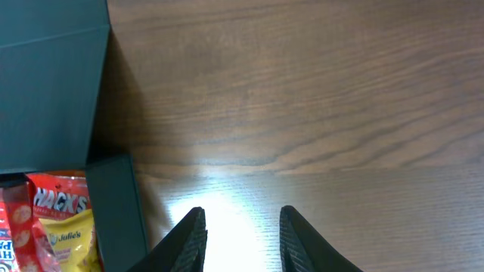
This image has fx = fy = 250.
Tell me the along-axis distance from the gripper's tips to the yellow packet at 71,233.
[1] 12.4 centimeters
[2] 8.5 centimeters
[1] 12.4 centimeters
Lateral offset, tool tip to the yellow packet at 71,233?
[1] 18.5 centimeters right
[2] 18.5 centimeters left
[2] 18.5 centimeters left
